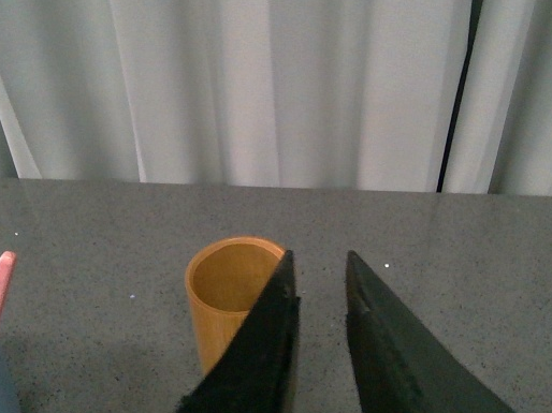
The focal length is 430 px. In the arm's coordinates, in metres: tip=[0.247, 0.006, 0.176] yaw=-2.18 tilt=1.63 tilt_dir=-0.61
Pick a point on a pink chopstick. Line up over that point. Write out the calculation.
Pink chopstick: at (6, 263)
Spot straight below the gripper: below the picture
Gap right in the picture ≈ -0.148 m
Gap up in the picture ≈ 0.092 m
Picture right, in the arm's axes = (cos(yaw), sin(yaw)) = (cos(-2.18), sin(-2.18)) = (-0.572, -0.820)
Picture up, in the arm's axes = (-sin(yaw), cos(yaw)) = (0.820, -0.572)
Move = gap right × picture right + gap up × picture up = -0.148 × (-0.572, -0.820) + 0.092 × (0.820, -0.572) = (0.160, 0.069) m
New position = tip + move = (0.247, 0.006) + (0.160, 0.069) = (0.407, 0.075) m
Distance to move = √(0.160² + 0.069²) = 0.174 m
Already lined up (within 0.02 m)? 0.174 ≥ 0.02, so no
